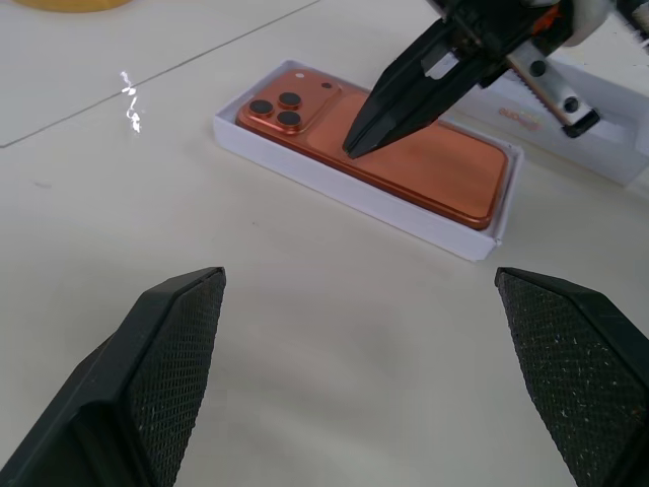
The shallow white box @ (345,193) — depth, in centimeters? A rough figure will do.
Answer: About 23 centimeters
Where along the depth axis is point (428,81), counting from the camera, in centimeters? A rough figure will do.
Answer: About 18 centimeters
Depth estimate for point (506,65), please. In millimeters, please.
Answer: About 169 millimeters
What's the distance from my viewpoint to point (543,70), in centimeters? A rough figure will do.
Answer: About 16 centimeters
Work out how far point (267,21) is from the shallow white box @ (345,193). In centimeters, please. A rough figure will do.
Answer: About 24 centimeters
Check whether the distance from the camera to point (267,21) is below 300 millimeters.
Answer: No
